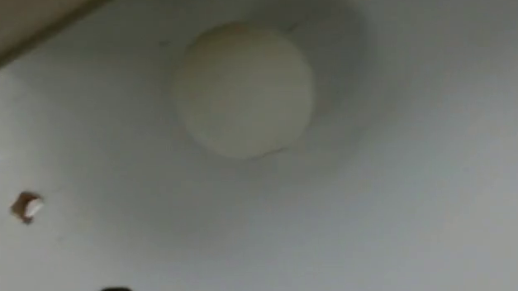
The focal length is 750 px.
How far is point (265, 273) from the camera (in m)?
0.229
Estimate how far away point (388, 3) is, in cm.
23.8
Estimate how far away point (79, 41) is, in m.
0.231
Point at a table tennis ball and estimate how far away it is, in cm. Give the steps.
Pixel: (242, 86)
Edge pixels: (173, 90), (314, 90)
Apparent size = 314 − 173 = 141 px
Real size ≈ 4.4 cm
Depth = focal length × real size / apparent size = 750 × 4.4 / 141 = 23.4 cm
